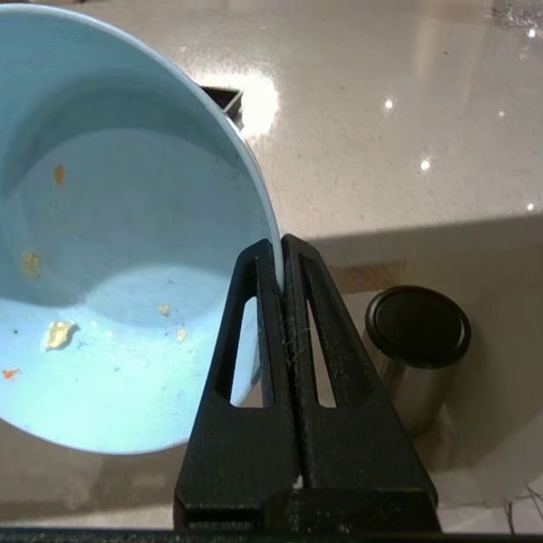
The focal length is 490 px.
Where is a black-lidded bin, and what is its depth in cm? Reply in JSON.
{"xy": [415, 323], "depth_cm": 96.8}
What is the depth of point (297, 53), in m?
0.610
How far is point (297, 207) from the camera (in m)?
0.409
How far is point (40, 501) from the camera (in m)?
1.076
